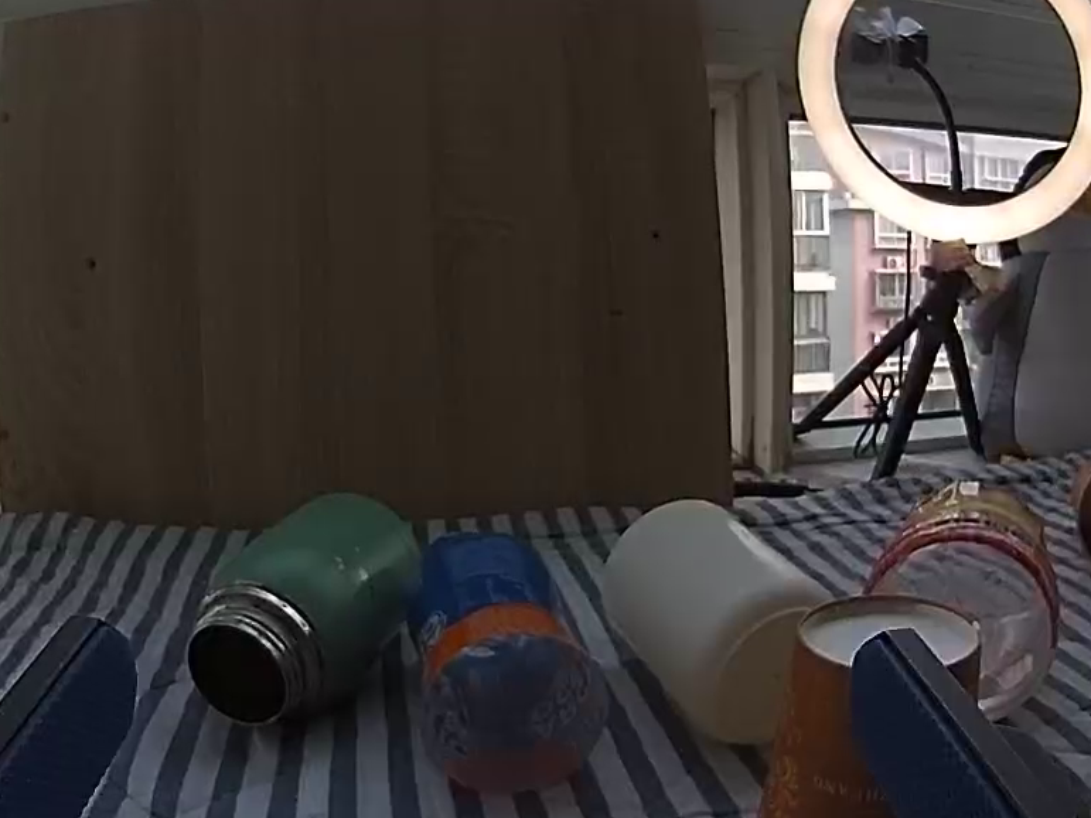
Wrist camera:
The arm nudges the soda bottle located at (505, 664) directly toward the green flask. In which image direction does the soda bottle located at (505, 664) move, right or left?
Left.
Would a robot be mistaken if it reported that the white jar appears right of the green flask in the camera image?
No.
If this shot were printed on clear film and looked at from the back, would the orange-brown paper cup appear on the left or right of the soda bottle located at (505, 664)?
Left.
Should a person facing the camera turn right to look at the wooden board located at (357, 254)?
Yes.
